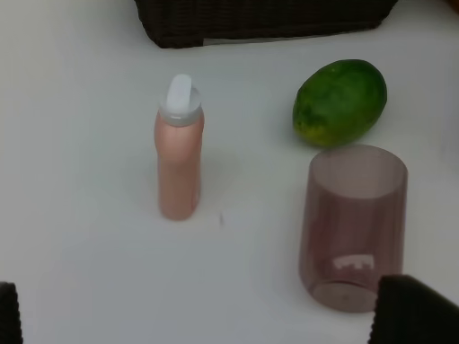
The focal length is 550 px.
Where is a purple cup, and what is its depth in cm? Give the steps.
Position in the image: (352, 227)
Edges: (345, 312), (363, 145)
Apparent span = sqrt((363 - 345)^2 + (312 - 145)^2) = 168 px
Physical span: about 10.9 cm
Depth = focal length * physical span / apparent span = 550 * 10.9 / 168 = 35.7 cm
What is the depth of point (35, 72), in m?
0.52
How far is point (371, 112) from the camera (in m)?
0.42
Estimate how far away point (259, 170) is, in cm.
43.8
